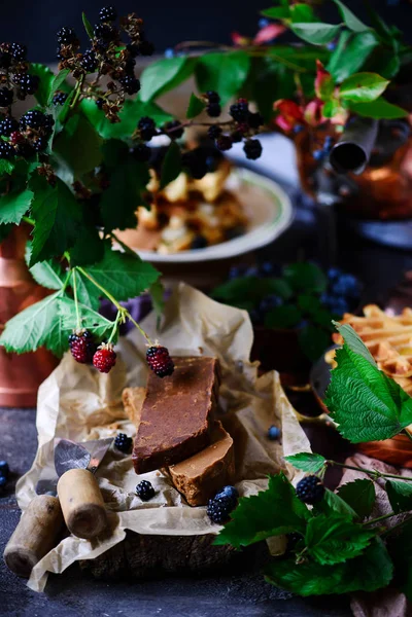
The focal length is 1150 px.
Q: is pixel <262, 457> further away than 1 m from cam
(yes/no)
A: No.
Q: Camera-to-pixel <92, 415> range?
A: 0.871 m.
Q: From where this photo was taken, how far away is the green leaf at <335, 574>?
A: 0.711 m.
Q: Looking at this photo, is the crumpled parchment paper at <105, 415> or pixel <402, 196> farther from where the picture was taken?
A: Pixel <402, 196>.
Q: At what distance from the camera does the brown cheese block at <176, 413> appear?
A: 0.812 m.
